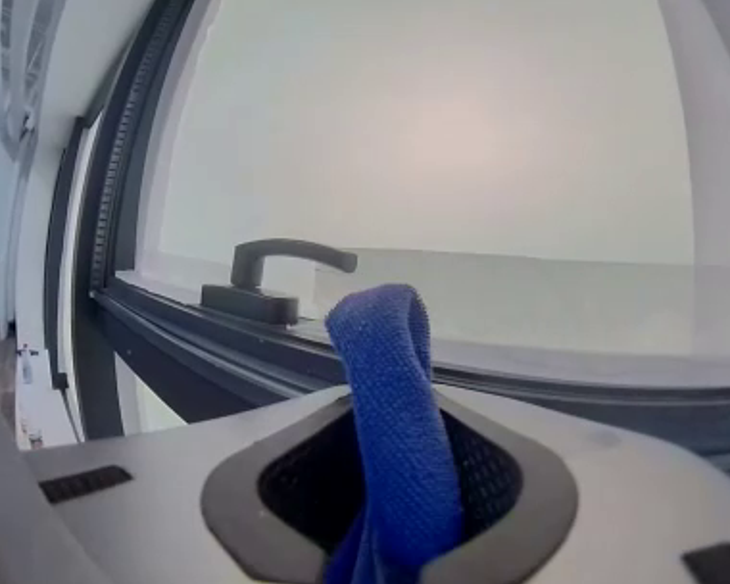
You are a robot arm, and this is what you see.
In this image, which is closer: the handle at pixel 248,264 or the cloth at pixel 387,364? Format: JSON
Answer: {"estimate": "cloth"}
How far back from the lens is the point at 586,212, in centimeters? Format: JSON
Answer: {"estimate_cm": 13.0}
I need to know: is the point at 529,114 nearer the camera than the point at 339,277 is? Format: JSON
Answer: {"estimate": true}
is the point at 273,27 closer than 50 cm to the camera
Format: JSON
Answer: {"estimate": true}
